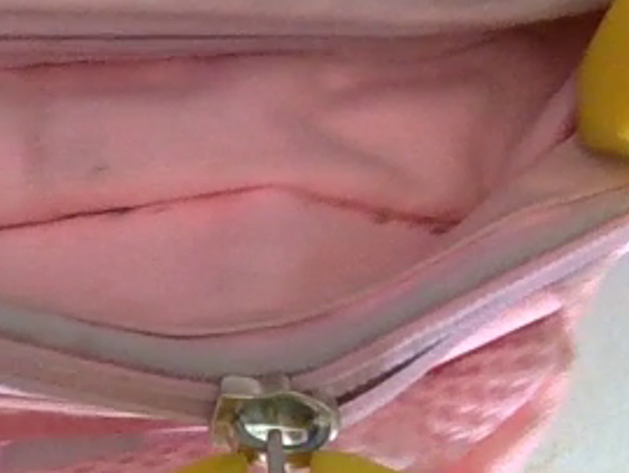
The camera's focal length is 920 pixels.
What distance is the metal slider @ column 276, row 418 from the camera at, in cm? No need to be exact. roughly 11 cm
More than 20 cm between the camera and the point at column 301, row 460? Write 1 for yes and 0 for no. 0
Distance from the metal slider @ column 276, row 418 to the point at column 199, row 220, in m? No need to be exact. roughly 0.04 m
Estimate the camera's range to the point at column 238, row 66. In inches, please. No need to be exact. roughly 6 in
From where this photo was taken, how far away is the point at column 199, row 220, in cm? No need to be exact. roughly 14 cm
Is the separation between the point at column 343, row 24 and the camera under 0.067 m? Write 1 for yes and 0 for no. 0
